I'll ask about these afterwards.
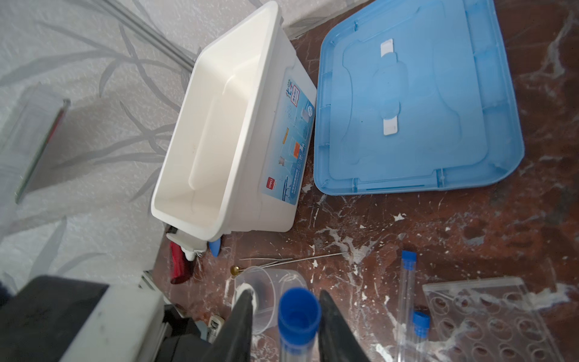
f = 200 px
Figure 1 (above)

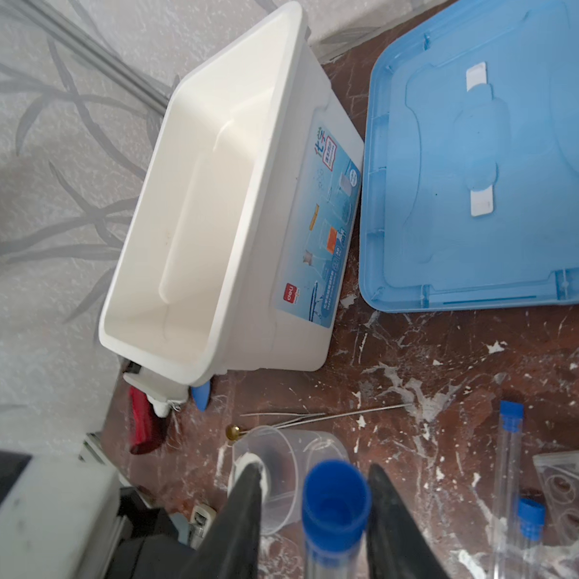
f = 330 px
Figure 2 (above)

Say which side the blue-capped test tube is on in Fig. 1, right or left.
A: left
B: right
B

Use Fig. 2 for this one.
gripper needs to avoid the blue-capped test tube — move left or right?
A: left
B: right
A

